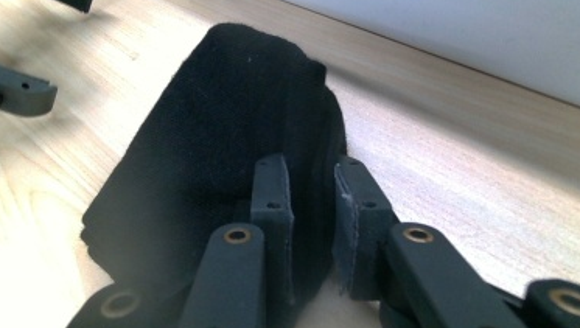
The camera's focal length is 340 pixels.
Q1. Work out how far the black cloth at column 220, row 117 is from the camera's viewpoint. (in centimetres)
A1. 10.8

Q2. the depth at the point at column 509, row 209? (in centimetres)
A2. 10.6

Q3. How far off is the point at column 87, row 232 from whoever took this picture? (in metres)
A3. 0.106

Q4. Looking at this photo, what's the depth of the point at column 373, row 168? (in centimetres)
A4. 12.1

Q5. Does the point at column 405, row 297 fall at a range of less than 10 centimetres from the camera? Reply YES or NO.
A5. YES

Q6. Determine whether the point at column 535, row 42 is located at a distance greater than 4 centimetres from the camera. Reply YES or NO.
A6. YES

